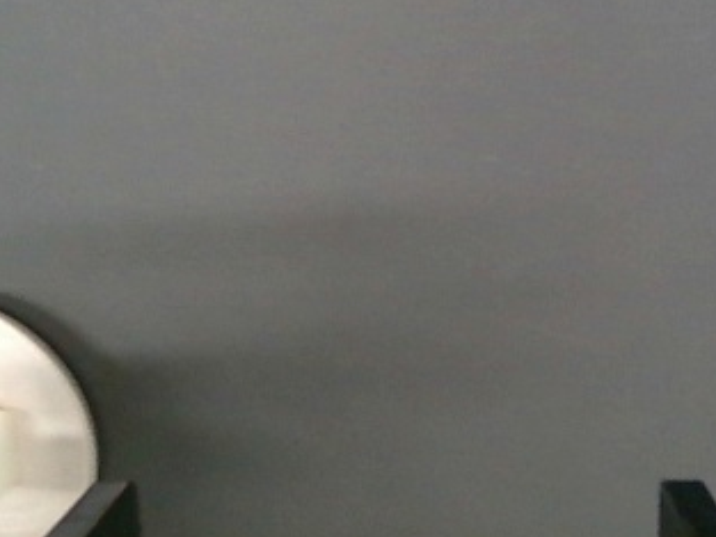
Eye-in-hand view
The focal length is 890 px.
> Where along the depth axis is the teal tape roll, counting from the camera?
I can't spot any teal tape roll.
